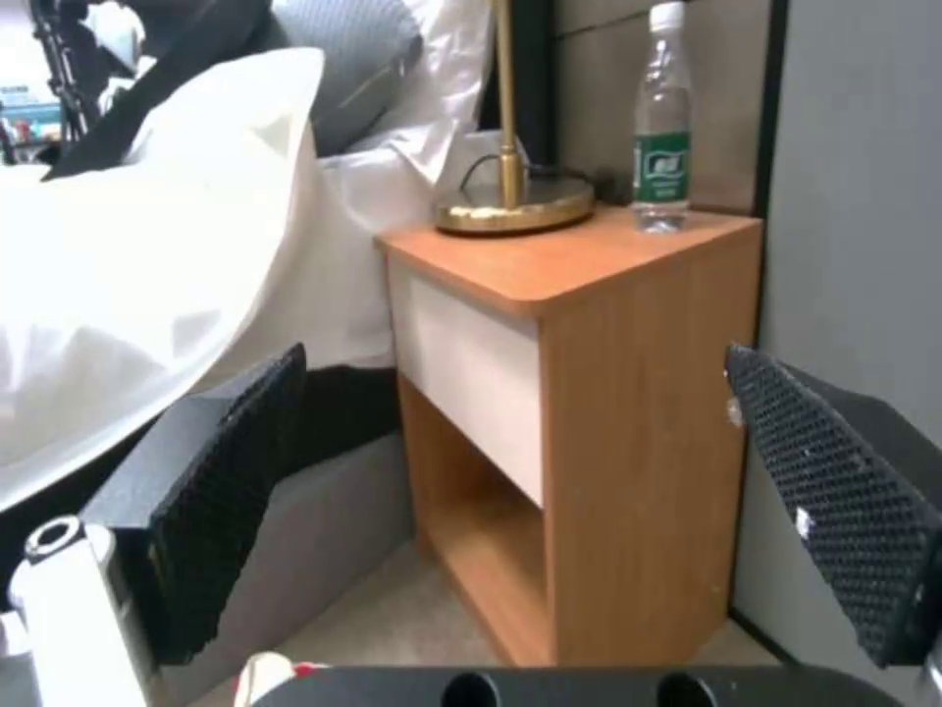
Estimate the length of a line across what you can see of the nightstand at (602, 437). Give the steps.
Real size ≈ 50.5 cm
Edge pixels: (405, 437), (743, 437)
Size in pixels = 743 − 405 = 338 px
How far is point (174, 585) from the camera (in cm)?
7.5
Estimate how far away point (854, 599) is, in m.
0.08
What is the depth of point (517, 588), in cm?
72.7
